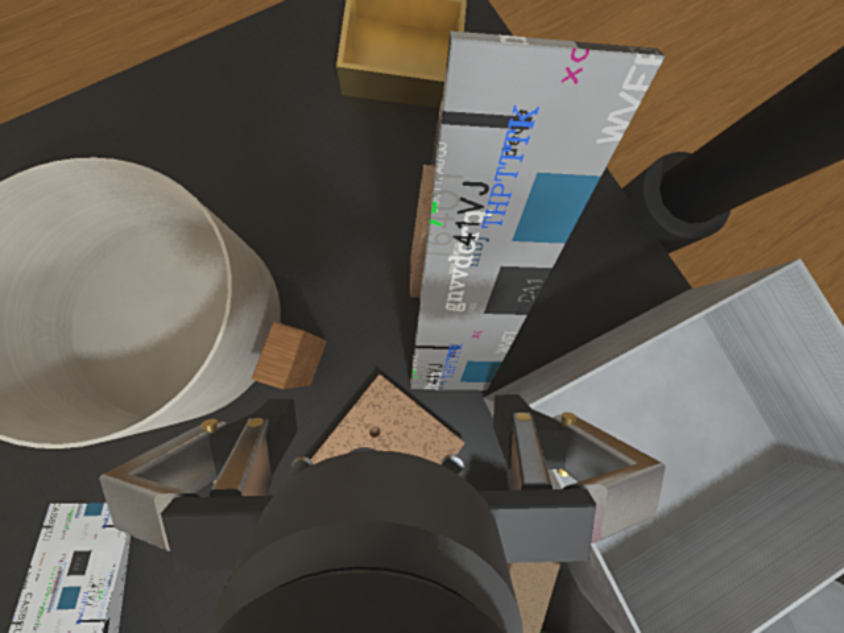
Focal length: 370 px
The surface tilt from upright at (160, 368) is 90 deg.
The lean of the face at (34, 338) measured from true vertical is 1 deg.
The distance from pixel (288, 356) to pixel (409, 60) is 32 centimeters.
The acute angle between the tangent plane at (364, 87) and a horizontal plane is 90 deg.
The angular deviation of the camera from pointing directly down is 10 deg.
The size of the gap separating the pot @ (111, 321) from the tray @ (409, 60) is 17 centimeters.
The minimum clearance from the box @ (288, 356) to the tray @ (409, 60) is 24 centimeters.
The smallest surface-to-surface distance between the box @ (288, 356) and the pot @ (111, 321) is 2 centimeters.
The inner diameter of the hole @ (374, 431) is 1 centimeter.
